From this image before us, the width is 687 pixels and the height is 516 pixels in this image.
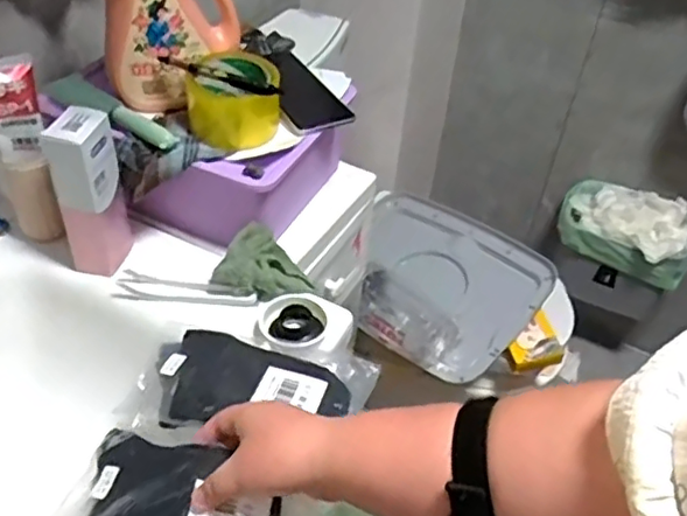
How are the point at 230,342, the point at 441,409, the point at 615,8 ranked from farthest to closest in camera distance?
the point at 615,8
the point at 230,342
the point at 441,409

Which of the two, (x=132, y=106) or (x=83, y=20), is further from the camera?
(x=83, y=20)

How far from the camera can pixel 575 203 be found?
5.229 ft

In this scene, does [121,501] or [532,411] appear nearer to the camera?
[532,411]

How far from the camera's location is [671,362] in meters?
0.32

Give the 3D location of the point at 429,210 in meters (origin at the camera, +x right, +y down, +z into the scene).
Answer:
(0.161, -0.088, 1.284)

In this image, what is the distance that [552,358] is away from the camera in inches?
42.10

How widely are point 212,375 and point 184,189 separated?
22.2 centimetres

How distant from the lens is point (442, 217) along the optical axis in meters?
1.27

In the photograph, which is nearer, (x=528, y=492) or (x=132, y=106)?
(x=528, y=492)

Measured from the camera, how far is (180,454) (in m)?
0.51

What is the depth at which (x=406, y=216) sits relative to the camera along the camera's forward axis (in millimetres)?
1306

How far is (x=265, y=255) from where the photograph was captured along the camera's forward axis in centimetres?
72.7

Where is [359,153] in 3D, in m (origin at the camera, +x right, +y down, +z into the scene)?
(0.037, -0.240, 1.583)

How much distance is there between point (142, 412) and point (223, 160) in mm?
268

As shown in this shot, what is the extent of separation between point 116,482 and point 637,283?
1.36 metres

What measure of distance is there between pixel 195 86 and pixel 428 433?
1.557 feet

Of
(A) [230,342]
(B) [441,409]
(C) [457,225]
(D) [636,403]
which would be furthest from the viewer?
(C) [457,225]

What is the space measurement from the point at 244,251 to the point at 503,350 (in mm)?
537

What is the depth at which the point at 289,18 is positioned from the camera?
127.2 centimetres

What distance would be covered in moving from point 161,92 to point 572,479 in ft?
1.99

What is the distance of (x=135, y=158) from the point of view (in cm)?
73.3

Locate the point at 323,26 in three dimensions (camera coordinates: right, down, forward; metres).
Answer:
(-0.035, -0.414, 1.235)
